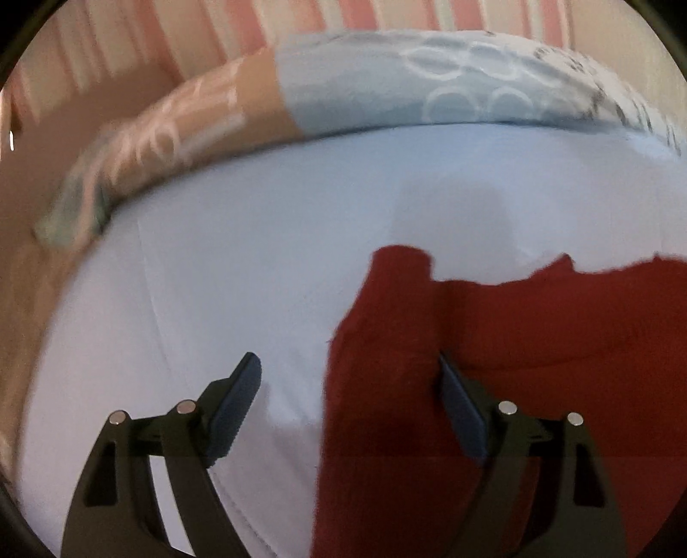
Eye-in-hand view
Input: Work out whether the spot at 338,340 or the spot at 465,426 is the more distant one.
Output: The spot at 338,340.
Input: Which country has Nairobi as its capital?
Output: Kenya
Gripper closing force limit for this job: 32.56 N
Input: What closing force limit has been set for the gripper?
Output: 32.56 N
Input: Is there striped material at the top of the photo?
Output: Yes, there is.
Input: how much further back is the point at 386,94 compared to the red knitted garment at 493,343
Output: 195mm.
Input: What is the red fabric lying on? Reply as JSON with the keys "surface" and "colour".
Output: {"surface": "cloth sheet", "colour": "pale blue-white"}
Input: Depth of the pale blue sheet at 214,265 from the viewer?
Output: 227mm.
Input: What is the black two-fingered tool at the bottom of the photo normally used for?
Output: Gripping and picking up objects
